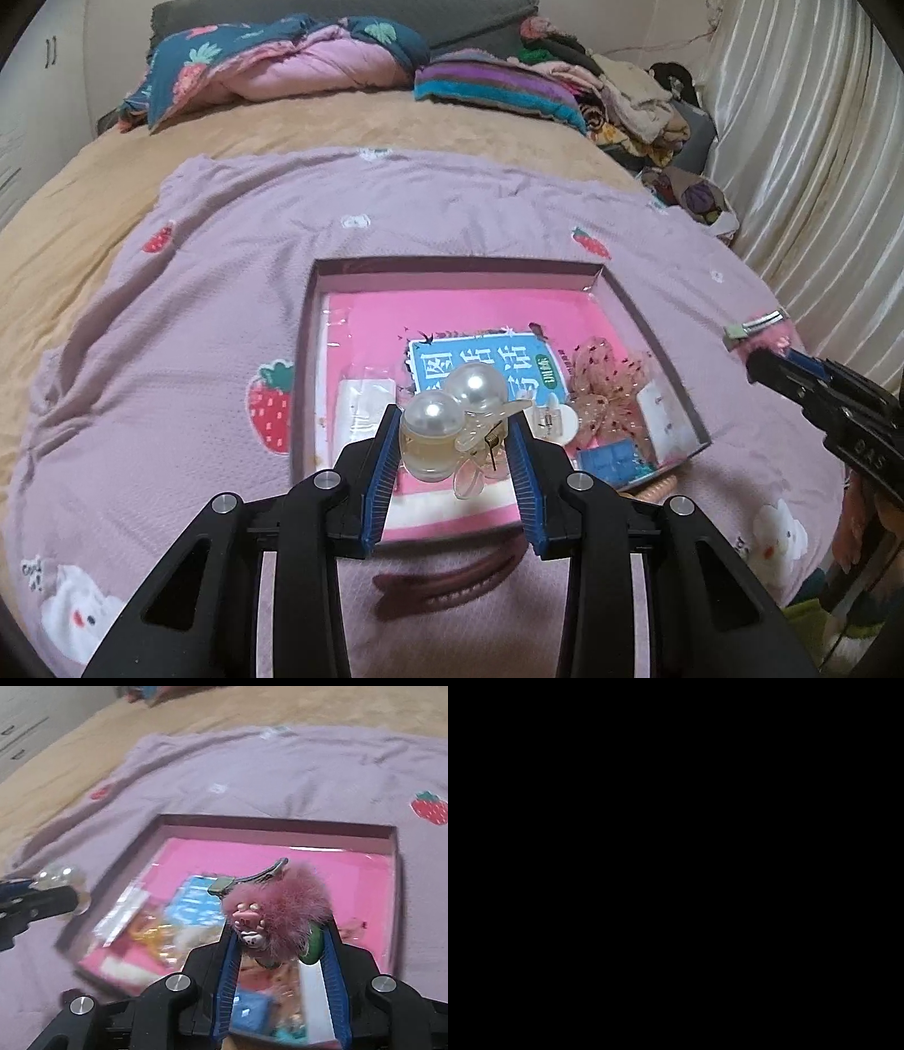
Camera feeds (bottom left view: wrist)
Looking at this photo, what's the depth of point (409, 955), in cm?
22.5
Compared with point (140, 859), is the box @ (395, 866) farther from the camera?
no
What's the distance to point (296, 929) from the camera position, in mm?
113
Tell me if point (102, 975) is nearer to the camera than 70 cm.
yes
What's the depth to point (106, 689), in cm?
244.9
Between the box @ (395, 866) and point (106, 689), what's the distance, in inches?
117.3
